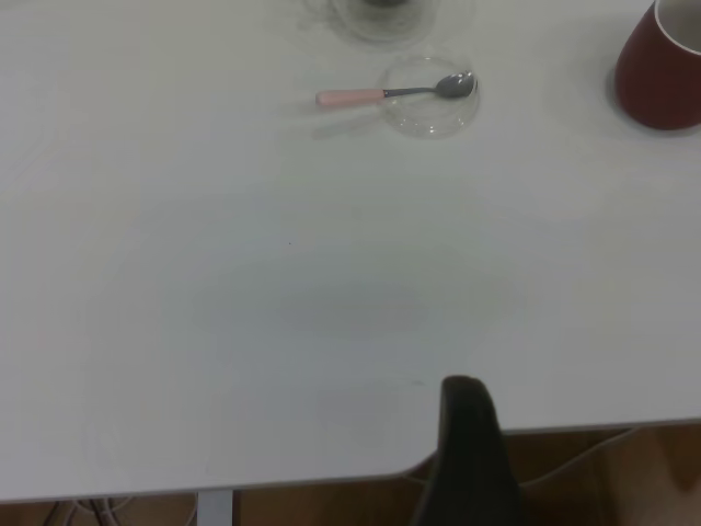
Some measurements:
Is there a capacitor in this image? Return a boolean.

False

